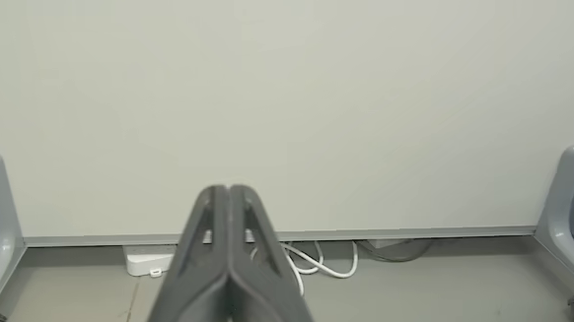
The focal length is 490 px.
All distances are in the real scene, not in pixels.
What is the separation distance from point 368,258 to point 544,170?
1.102 feet

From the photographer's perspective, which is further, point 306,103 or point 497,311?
point 497,311

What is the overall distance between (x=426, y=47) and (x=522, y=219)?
1.276 feet

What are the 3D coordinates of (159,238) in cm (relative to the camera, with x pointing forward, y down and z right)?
(81.8, 13.5, -22.1)

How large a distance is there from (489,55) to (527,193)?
0.905ft

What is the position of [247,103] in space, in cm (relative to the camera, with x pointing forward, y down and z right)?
(72.7, -8.7, -6.0)

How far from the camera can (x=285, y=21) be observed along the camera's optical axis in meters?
0.678

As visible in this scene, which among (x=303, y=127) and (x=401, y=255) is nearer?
(x=303, y=127)

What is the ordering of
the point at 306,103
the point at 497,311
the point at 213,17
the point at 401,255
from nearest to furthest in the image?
the point at 213,17 → the point at 306,103 → the point at 497,311 → the point at 401,255

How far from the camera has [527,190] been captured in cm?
87.1

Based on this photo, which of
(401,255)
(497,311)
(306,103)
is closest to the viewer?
(306,103)

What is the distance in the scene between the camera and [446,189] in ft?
2.778

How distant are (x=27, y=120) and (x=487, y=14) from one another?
2.274ft

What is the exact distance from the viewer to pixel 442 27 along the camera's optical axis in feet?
2.337

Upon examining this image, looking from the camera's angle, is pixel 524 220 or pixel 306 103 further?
pixel 524 220

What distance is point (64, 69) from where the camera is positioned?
0.666 meters

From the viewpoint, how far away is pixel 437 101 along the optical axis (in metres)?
0.767

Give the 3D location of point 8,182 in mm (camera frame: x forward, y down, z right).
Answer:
(735, 35, -448)

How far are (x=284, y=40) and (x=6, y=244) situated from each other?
55.7 centimetres

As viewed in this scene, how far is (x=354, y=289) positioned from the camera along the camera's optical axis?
2.762 ft

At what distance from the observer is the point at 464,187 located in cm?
84.9

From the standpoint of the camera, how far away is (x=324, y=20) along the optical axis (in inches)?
26.96

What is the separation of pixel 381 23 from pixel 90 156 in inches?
18.93
